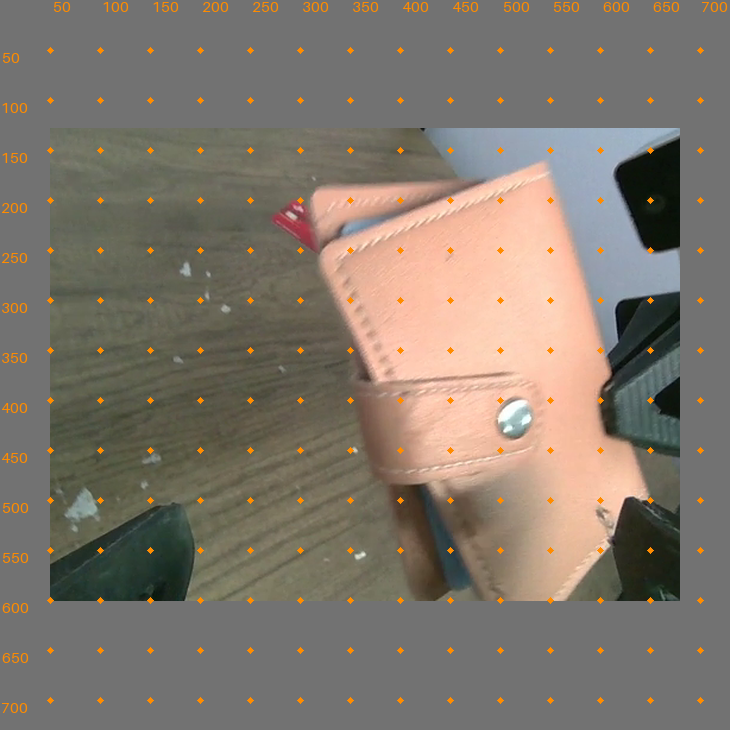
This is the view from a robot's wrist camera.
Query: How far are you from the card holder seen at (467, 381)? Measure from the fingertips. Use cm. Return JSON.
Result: {"estimate_cm": 4}
